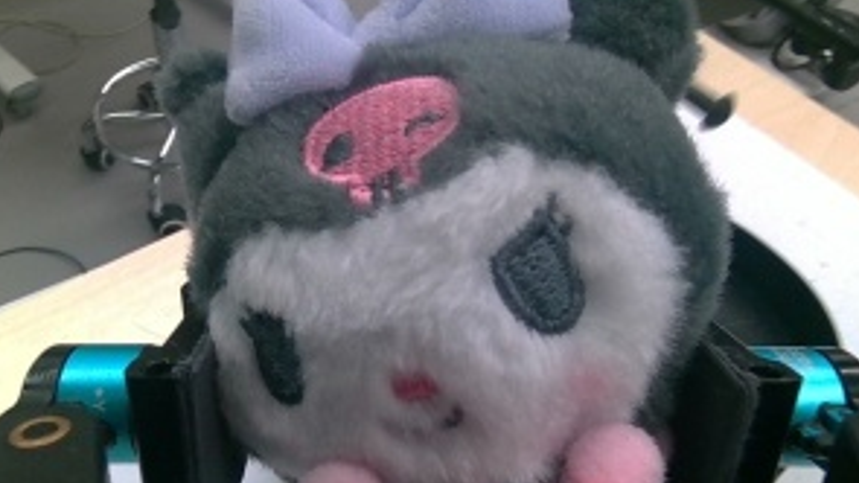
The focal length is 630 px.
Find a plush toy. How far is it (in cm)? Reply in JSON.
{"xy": [458, 216], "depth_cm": 6.8}
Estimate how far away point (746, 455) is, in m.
0.076
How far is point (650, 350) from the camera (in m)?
0.075
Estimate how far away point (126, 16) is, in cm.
149.4
